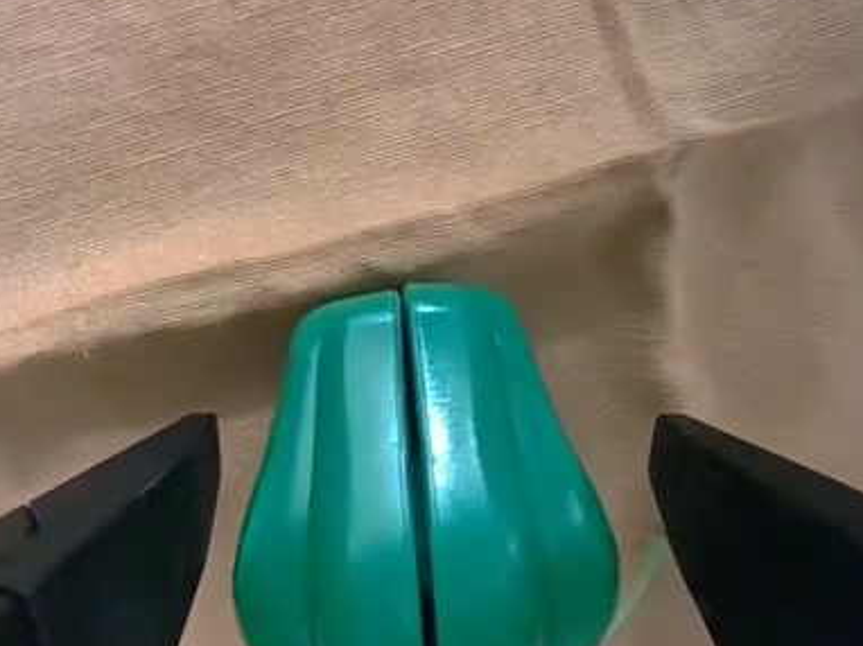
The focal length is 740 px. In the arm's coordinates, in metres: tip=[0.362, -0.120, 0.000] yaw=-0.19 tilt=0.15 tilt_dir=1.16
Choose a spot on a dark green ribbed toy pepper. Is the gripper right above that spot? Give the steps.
Dark green ribbed toy pepper: pixel (428, 568)
Where the gripper would land: (451, 452)
Gap right in the image ≈ -0.006 m
Gap up in the image ≈ -0.003 m
Image right, in the arm's axes = (cos(yaw), sin(yaw)) = (cos(-0.19), sin(-0.19)) = (0.982, -0.189)
Image up, in the arm's axes = (-sin(yaw), cos(yaw)) = (0.189, 0.982)
Move = gap right × image right + gap up × image up = -0.006 × (0.982, -0.189) + (-0.003) × (0.189, 0.982) = (-0.006, -0.002) m
Goal = tip + move = (0.362, -0.120) + (-0.006, -0.002) = (0.356, -0.122) m
Length of the move = √((-0.006)² + (-0.002)²) = 0.006 m
Lined up (within 0.02 m)? 0.006 < 0.02, so yes
